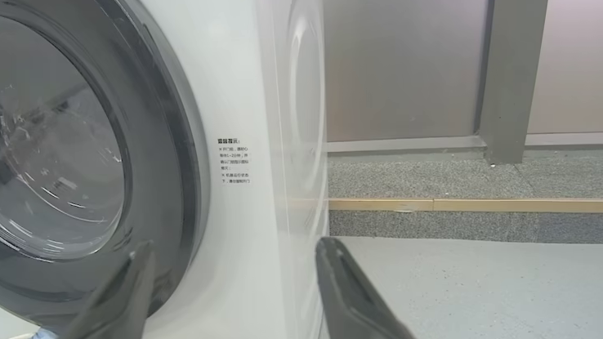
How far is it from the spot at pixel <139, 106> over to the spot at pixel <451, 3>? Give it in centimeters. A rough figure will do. ~107 cm
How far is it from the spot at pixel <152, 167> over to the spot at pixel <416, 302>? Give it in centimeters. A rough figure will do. ~71 cm
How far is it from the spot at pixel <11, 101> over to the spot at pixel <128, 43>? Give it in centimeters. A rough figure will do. ~25 cm
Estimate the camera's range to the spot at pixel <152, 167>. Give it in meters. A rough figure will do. ~0.39 m
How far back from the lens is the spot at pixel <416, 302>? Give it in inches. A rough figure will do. ~35 in
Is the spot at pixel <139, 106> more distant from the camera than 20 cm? yes
